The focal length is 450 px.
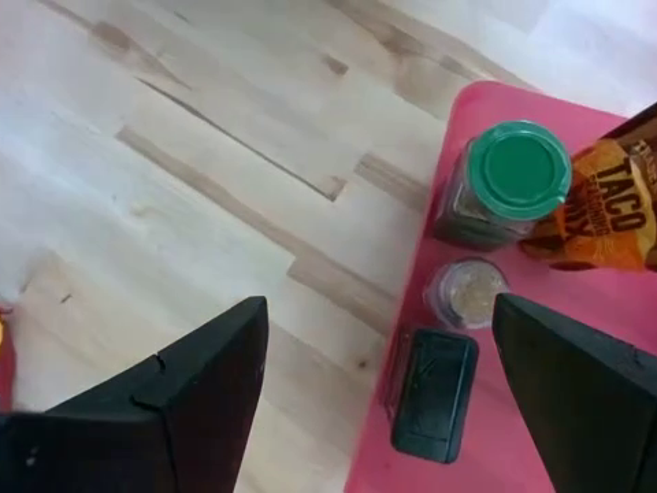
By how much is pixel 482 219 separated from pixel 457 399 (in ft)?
0.268

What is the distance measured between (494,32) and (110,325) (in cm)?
33.1

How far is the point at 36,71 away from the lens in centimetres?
32.8

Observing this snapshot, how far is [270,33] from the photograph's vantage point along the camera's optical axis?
1.044ft

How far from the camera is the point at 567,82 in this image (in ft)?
0.975

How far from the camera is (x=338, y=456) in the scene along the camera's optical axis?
279 mm

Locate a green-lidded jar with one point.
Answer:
(511, 167)

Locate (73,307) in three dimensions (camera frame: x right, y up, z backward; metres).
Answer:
(-0.170, -0.041, -0.303)

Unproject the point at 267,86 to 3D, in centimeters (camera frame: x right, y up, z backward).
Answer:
(-4.2, 11.2, -31.3)

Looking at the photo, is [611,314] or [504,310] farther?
[611,314]

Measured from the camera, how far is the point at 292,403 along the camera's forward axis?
28.5 centimetres

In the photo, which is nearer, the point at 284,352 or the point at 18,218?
the point at 284,352

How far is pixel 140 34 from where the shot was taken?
1.068 ft

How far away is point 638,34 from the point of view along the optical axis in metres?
0.298

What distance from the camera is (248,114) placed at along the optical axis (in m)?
0.311

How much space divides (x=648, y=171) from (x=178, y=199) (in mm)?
272

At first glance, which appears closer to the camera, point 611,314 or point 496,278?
point 496,278

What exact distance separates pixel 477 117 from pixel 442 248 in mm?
94
